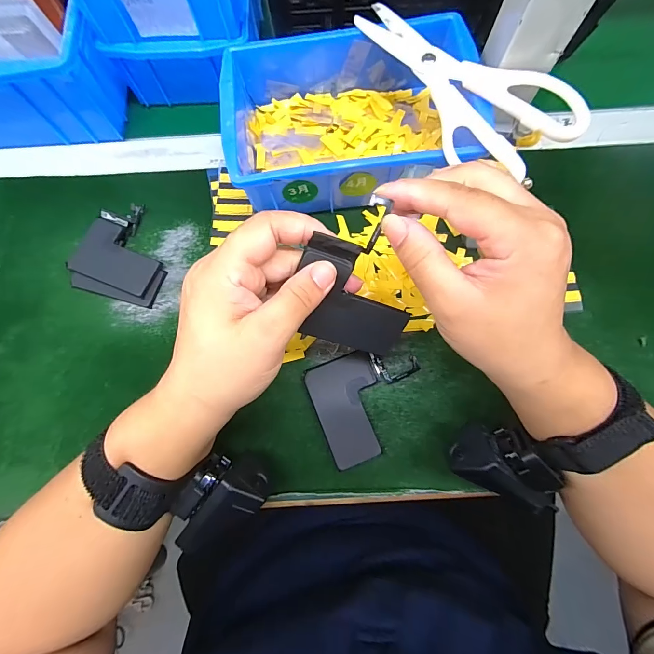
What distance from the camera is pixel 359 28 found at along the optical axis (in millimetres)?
272

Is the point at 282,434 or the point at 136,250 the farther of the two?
the point at 136,250

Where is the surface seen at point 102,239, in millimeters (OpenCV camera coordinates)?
(-194, -76, 291)

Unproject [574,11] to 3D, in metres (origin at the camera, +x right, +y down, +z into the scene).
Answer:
(0.156, -0.199, 0.213)

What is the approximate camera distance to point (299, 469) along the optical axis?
252 mm

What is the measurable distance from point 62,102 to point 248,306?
11.70 inches

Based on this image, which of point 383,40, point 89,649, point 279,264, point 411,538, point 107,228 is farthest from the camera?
point 411,538

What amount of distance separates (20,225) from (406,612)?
0.444m

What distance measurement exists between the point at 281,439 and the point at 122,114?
35.1 cm

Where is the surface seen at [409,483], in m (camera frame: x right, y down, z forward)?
(0.060, 0.114, 0.245)

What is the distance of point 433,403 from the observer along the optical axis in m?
0.261

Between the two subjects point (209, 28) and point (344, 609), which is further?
point (209, 28)

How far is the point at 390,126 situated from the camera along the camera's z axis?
1.003 feet

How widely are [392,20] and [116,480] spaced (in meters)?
0.374

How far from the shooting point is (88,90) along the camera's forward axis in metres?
0.289

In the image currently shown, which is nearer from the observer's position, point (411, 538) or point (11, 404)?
point (11, 404)

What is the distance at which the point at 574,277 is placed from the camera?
0.931 feet

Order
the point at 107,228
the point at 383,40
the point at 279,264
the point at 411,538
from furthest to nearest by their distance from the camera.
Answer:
the point at 411,538 → the point at 107,228 → the point at 383,40 → the point at 279,264

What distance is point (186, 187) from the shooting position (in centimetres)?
32.0

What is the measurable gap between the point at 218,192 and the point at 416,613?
354 millimetres

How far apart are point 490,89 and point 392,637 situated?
0.369 m

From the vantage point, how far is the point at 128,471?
0.175m

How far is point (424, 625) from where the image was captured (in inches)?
7.97
